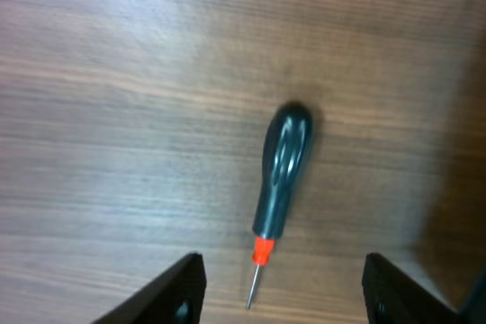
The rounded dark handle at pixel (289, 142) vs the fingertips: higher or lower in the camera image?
higher
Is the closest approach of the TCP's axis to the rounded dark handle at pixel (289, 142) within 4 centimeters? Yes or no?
yes
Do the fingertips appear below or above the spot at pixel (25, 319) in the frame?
above
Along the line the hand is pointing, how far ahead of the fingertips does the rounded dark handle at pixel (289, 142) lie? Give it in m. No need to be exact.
~0.06 meters
